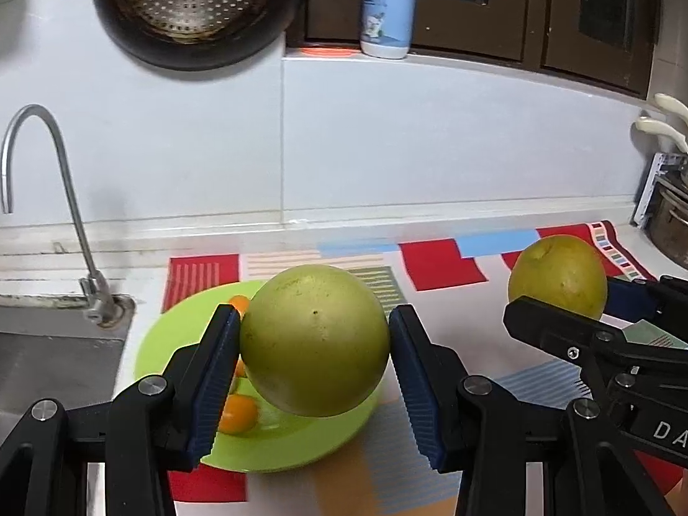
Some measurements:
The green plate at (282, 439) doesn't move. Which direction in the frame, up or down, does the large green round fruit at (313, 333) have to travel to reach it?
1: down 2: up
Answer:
1: down
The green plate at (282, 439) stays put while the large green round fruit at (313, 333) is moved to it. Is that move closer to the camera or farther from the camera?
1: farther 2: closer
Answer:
1: farther
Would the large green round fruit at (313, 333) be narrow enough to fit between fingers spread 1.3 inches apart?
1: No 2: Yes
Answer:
1: No
